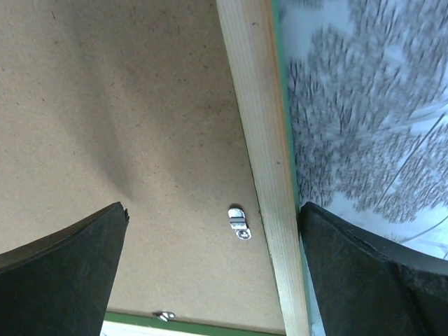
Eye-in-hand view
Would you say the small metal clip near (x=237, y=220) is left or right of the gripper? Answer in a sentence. The small metal clip near (x=237, y=220) is positioned to the gripper's right.
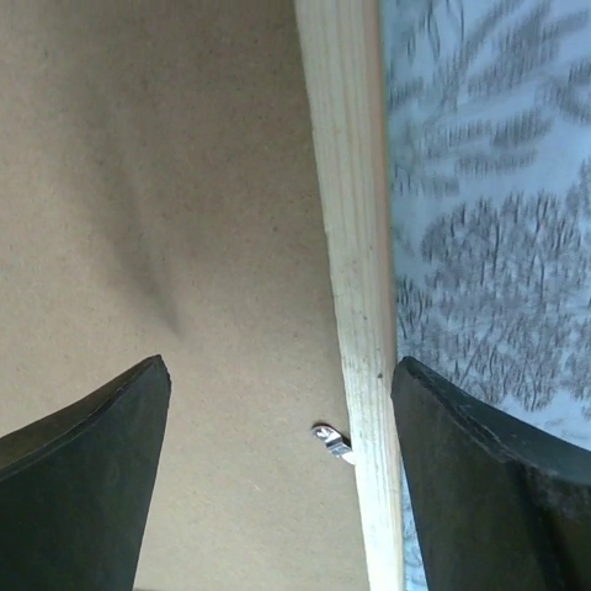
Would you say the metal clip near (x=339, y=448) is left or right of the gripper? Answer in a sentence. The metal clip near (x=339, y=448) is positioned to the gripper's right.
